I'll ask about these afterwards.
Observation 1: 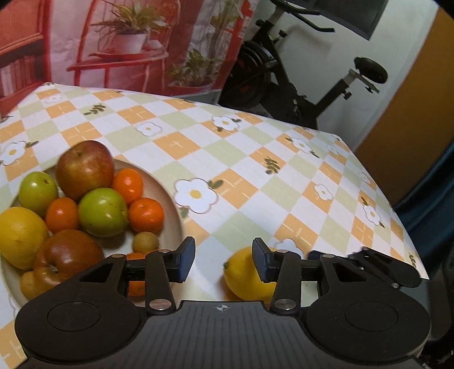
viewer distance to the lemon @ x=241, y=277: 163 mm
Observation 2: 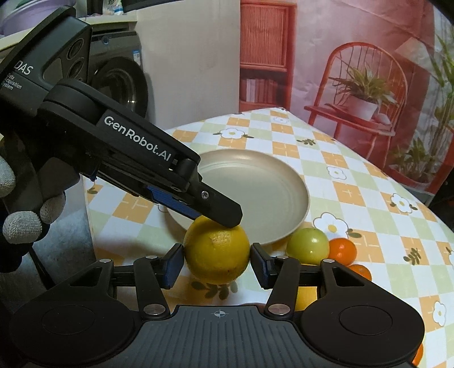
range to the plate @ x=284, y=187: 307 mm
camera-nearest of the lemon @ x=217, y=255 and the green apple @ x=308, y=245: the lemon
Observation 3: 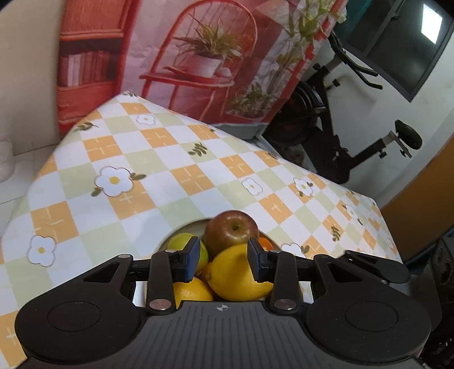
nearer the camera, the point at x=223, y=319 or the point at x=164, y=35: the point at x=223, y=319
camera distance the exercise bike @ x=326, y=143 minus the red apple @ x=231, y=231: 992 mm
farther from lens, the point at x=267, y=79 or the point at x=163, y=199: the point at x=267, y=79
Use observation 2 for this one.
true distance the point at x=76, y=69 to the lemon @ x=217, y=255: 170 mm
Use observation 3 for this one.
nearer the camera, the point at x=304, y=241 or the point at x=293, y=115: the point at x=304, y=241
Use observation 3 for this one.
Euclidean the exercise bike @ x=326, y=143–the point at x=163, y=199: 1234 mm
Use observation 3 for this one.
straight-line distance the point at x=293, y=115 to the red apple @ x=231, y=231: 1302 mm
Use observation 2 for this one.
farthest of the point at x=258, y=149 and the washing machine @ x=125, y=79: the washing machine @ x=125, y=79
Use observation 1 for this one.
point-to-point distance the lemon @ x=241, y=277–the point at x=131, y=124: 291 mm
